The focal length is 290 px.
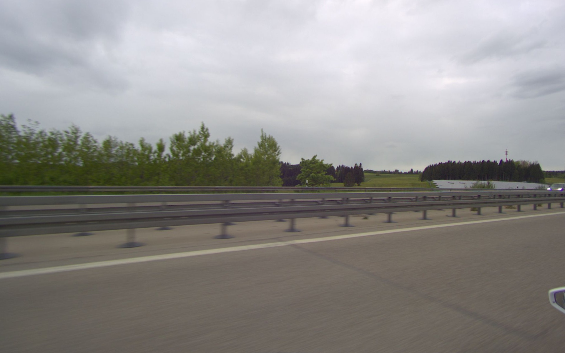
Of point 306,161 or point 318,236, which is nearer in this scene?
point 318,236

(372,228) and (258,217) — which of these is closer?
(258,217)

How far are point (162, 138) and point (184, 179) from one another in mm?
4345

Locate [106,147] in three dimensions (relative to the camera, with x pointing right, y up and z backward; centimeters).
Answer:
(-1377, 229, -2243)

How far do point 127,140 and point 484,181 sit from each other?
57.8m

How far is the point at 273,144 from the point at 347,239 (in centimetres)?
2422

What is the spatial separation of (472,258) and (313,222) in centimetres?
488

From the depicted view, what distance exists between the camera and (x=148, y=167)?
25.1 meters

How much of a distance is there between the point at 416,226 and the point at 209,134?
2266cm

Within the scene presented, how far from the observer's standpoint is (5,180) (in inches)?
742

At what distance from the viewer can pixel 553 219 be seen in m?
11.5

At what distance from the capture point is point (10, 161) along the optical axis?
20721 millimetres

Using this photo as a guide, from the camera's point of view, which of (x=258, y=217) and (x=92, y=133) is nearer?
(x=258, y=217)

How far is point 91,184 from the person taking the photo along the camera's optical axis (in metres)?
21.3

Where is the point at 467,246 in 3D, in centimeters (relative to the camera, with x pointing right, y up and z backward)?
(408, -147, -647)

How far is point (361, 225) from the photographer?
354 inches

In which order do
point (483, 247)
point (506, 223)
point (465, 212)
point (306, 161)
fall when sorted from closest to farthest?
point (483, 247)
point (506, 223)
point (465, 212)
point (306, 161)

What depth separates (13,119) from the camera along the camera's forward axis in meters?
20.6

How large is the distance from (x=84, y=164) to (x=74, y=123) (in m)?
3.04

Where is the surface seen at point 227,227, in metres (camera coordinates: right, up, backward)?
(-1.69, -1.40, -8.59)

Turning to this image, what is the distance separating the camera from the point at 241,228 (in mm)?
8495

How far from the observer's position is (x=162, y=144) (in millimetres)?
25085

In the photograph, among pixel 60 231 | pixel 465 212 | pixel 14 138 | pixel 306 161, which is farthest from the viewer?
pixel 306 161
